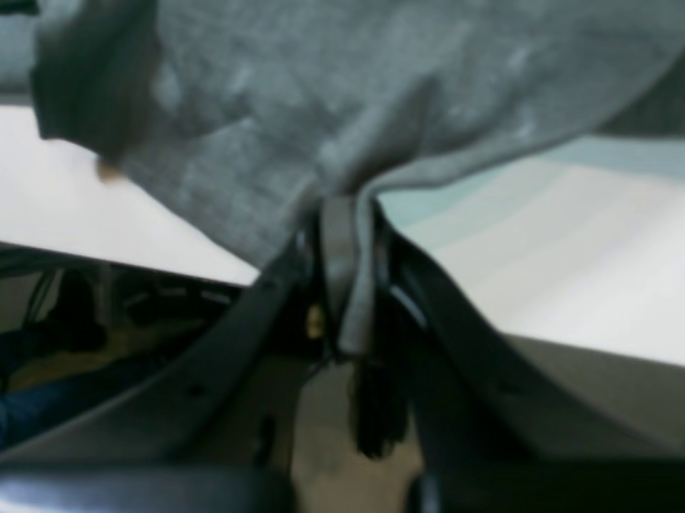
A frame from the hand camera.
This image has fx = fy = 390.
pixel <196, 257> observed depth = 14 cm.
depth order pixel <229, 375> vs pixel <417, 263> - farther = Pixel <417, 263>.
pixel <465, 273> camera depth = 11 cm.
